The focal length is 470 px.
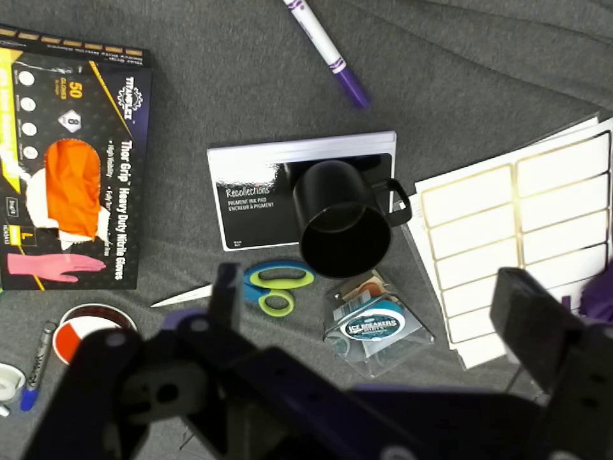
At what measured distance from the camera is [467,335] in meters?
0.664

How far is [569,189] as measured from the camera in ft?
1.818

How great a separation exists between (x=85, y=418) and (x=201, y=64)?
1.343 feet

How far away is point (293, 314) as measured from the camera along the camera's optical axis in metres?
0.616

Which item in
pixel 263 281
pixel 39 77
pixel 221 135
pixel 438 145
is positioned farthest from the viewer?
pixel 263 281

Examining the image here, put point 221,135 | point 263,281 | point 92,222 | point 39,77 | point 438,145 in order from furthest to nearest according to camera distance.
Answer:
point 263,281 → point 438,145 → point 221,135 → point 92,222 → point 39,77

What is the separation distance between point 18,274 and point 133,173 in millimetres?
158

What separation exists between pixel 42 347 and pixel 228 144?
37.7 centimetres

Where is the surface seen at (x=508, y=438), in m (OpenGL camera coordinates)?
(0.036, -0.037, -0.085)

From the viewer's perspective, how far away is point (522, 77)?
1.552ft

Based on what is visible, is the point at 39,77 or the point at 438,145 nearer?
the point at 39,77

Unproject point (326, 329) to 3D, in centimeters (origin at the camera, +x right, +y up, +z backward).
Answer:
(2.5, -12.5, -58.7)

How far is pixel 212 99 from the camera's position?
0.458 metres

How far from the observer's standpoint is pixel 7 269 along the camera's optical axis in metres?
0.443

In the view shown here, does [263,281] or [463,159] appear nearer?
[463,159]

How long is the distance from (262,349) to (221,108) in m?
0.402

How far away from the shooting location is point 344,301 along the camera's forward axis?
57.4 centimetres

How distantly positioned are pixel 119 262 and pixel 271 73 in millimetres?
243

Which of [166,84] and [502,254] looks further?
[502,254]

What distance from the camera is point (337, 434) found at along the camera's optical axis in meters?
0.072

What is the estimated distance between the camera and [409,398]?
9.4 centimetres

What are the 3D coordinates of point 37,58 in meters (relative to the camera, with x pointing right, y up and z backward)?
(-0.208, 0.132, -0.353)

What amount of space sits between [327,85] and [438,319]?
357 millimetres
